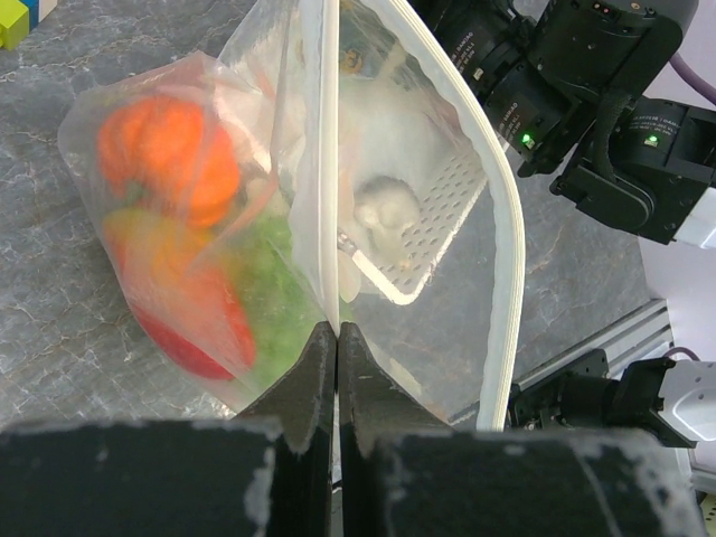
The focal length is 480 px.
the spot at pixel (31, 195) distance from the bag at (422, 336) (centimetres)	35.0
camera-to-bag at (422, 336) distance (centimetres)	48.7
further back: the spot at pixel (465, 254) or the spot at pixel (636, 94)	spot at pixel (465, 254)
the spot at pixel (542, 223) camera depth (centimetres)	61.2
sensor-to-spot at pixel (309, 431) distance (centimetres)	7.1
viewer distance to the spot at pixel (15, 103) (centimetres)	30.4
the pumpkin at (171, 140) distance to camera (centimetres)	25.0
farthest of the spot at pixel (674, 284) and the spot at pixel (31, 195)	spot at pixel (674, 284)
